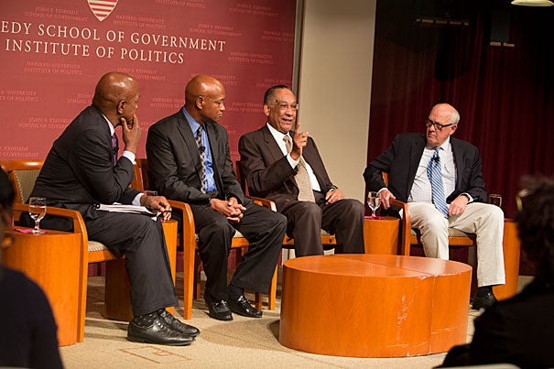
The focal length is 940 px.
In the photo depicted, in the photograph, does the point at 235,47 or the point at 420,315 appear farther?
the point at 235,47

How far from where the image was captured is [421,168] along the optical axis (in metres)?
6.19

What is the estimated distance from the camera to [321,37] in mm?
7066

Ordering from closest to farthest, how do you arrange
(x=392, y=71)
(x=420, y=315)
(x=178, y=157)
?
(x=420, y=315), (x=178, y=157), (x=392, y=71)

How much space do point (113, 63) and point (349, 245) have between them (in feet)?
6.49

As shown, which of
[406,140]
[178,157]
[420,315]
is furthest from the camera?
[406,140]

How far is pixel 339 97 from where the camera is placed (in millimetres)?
7176

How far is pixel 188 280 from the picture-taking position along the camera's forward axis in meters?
4.98

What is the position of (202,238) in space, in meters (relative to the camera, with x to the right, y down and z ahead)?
(-0.40, 0.29, 5.07)

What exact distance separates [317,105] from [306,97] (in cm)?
11

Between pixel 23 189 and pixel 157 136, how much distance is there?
83cm

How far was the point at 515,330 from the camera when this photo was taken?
1.92 meters

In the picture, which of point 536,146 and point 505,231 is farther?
point 536,146

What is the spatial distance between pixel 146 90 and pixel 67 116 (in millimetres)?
596

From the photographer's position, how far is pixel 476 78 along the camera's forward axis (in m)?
7.84

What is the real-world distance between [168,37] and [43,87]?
37.7 inches

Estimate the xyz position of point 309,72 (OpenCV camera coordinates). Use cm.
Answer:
(25, -84, 707)

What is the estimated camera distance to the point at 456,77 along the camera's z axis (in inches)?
308

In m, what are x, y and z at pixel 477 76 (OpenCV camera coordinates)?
(1.68, -0.90, 7.84)

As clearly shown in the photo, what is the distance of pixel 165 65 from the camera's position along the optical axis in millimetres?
6379

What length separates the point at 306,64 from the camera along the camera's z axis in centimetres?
705

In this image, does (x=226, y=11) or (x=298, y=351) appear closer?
(x=298, y=351)

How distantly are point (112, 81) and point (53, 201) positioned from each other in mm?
652
